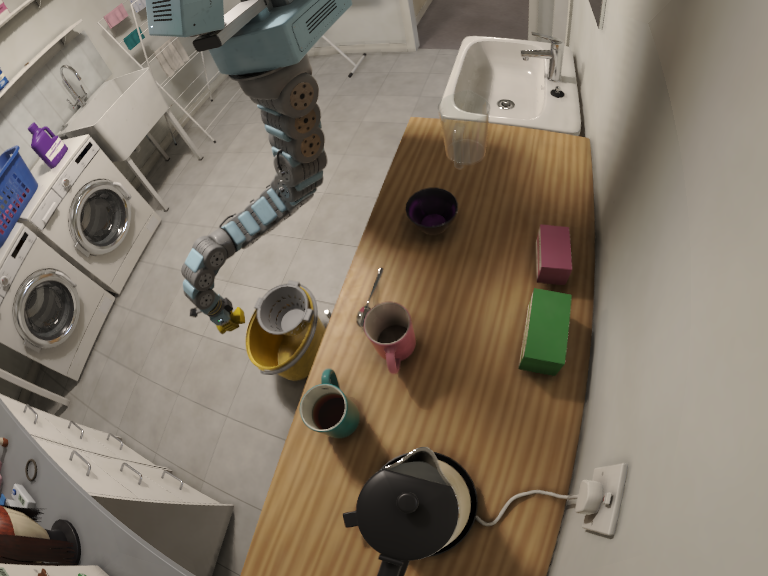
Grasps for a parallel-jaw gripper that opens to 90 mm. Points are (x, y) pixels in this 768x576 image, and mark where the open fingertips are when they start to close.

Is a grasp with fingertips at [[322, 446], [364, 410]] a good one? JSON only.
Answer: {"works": false, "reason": "slips"}

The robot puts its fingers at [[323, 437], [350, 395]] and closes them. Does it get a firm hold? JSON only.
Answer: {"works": true}

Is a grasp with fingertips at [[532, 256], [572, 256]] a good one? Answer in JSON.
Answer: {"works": true}

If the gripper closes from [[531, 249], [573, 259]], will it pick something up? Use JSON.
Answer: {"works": true}

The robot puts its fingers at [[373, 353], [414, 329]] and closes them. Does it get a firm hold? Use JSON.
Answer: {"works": true}

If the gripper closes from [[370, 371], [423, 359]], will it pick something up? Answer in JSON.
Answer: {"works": false, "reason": "off_balance"}

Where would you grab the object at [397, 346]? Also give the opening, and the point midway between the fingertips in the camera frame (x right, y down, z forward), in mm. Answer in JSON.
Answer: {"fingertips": [[372, 350], [416, 321]], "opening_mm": 90, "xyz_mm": [18, 82, 663]}

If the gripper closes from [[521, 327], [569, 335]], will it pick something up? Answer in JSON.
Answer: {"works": true}

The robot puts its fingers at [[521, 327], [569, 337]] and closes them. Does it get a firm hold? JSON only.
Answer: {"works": true}

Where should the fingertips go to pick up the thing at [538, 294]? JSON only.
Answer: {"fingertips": [[521, 326], [569, 335]]}

